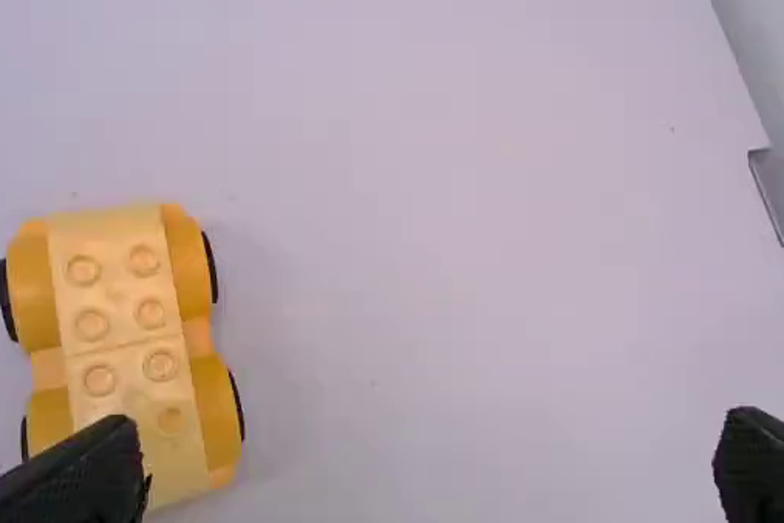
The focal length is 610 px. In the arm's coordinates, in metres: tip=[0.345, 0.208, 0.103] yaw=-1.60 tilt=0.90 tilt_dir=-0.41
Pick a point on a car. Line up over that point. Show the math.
Car: pixel (105, 290)
Where the gripper would land: (266, 451)
Gap right in the image ~ -0.057 m
Gap up in the image ~ 0.043 m
Image right, in the arm's axes = (cos(yaw), sin(yaw)) = (cos(-1.60), sin(-1.60)) = (-0.029, -1.000)
Image up, in the arm's axes = (-sin(yaw), cos(yaw)) = (1.000, -0.029)
Move = gap right * image right + gap up * image up = -0.057 * (-0.029, -1.000) + 0.043 * (1.000, -0.029) = (0.045, 0.056) m
New position = tip + move = (0.345, 0.208) + (0.045, 0.056) = (0.390, 0.264) m
Length of the move = sqrt(0.045**2 + 0.056**2) = 0.072 m
Lined up already (within 0.02 m)? 0.072 >= 0.02, so no
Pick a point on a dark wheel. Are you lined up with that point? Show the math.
Dark wheel: pixel (2, 263)
Where the gripper would land: (266, 451)
Gap right in the image ~ -0.088 m
Gap up in the image ~ 0.052 m
Image right, in the arm's axes = (cos(yaw), sin(yaw)) = (cos(-1.60), sin(-1.60)) = (-0.029, -1.000)
Image up, in the arm's axes = (-sin(yaw), cos(yaw)) = (1.000, -0.029)
Move = gap right * image right + gap up * image up = -0.088 * (-0.029, -1.000) + 0.052 * (1.000, -0.029) = (0.055, 0.086) m
New position = tip + move = (0.345, 0.208) + (0.055, 0.086) = (0.400, 0.294) m
Length of the move = sqrt(0.055**2 + 0.086**2) = 0.102 m
Lined up (within 0.02 m)? 0.102 >= 0.02, so no
